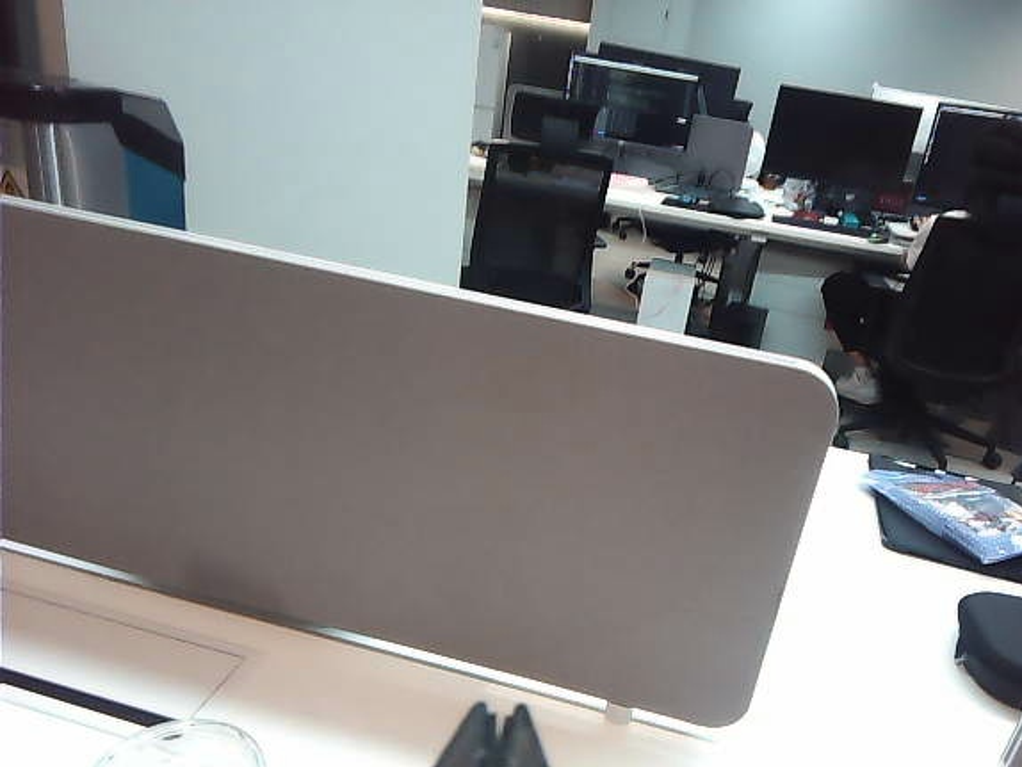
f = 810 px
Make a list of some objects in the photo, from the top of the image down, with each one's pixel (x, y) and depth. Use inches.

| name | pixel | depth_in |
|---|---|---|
| black computer monitor | [634, 102] | 143.5 |
| black computer monitor | [834, 139] | 139.8 |
| black office chair | [538, 219] | 116.2 |
| black office chair | [681, 242] | 150.6 |
| gray desk divider | [615, 511] | 24.0 |

